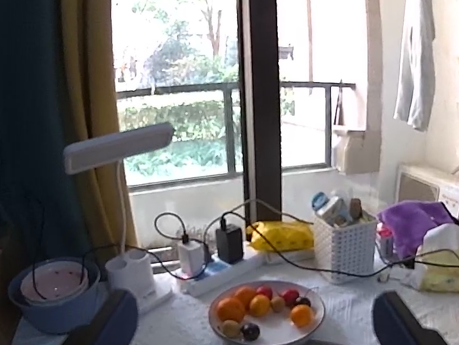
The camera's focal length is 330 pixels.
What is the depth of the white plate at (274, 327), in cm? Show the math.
Physical span ≈ 17.3 cm
Edge pixels: (209, 317), (324, 317)
Span in the image = 324 - 209 = 115 px
Distance from the camera = focal length × physical span / span in the image = 330 × 17.3 / 115 = 49.6 cm
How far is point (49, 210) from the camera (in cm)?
53.9
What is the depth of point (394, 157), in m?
2.417
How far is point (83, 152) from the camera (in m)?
0.358
